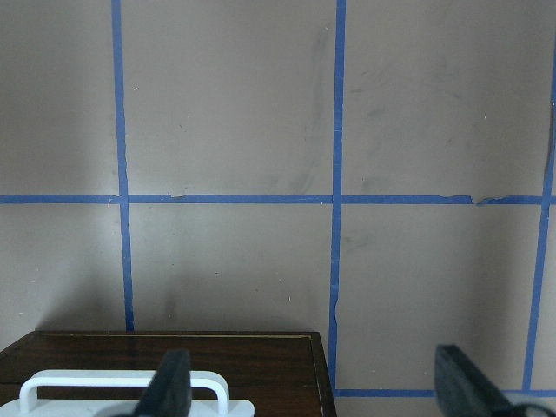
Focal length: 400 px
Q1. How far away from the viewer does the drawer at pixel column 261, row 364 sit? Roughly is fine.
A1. 411 mm

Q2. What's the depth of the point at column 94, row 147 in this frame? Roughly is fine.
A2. 459 mm

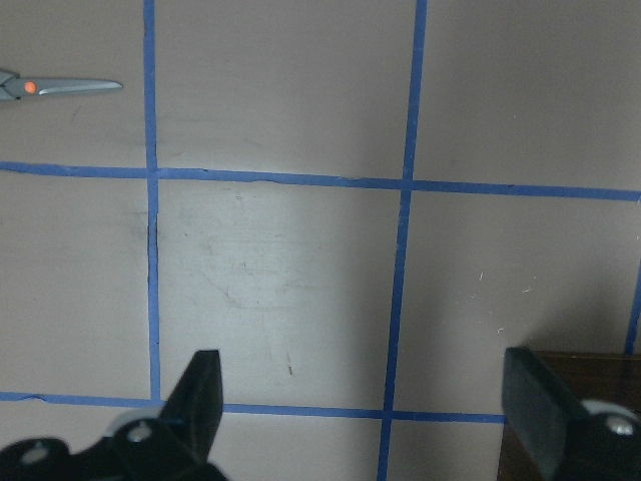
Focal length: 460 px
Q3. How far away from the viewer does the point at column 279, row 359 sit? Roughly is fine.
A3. 460 mm

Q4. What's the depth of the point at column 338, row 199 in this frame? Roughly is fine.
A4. 441 mm

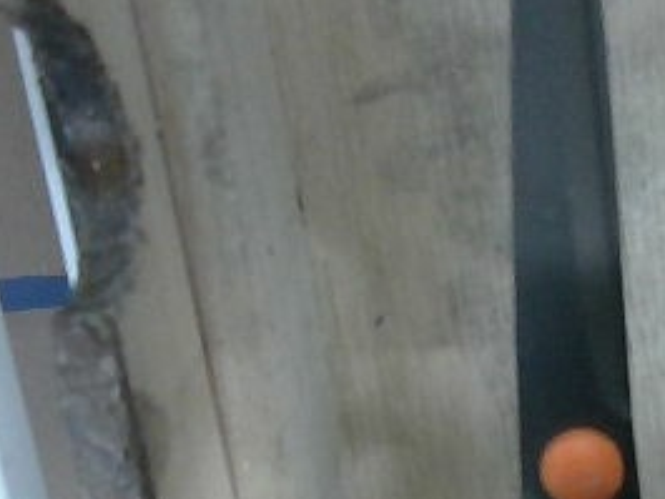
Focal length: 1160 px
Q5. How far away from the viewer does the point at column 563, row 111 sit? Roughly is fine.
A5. 138 mm

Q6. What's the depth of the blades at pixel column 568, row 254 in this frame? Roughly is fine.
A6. 138 mm

